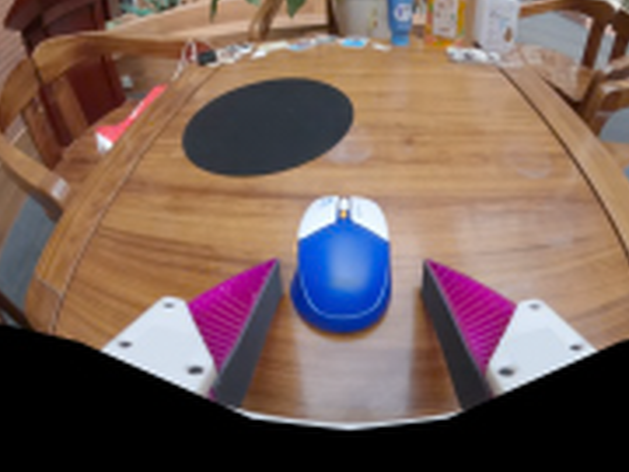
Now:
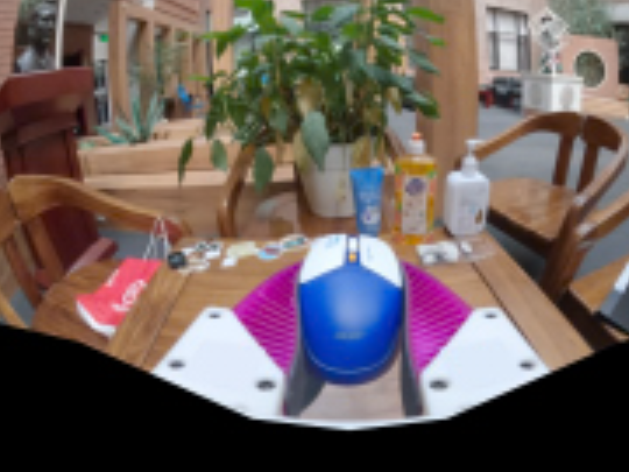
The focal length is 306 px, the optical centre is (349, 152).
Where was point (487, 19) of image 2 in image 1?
out of view
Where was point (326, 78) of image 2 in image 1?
out of view
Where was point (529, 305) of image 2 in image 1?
[556, 110]
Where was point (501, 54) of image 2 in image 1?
out of view
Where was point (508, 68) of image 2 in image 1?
out of view
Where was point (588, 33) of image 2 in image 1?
out of view
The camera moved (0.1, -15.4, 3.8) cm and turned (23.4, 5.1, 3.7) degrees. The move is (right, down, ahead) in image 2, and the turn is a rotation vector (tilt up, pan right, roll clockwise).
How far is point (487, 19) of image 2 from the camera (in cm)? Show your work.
Same point in image 1: out of view, so can't triangulate
Estimated depth ≈ 680.6 cm
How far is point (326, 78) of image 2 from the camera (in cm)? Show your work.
Same point in image 1: out of view, so can't triangulate
Estimated depth ≈ 104.8 cm
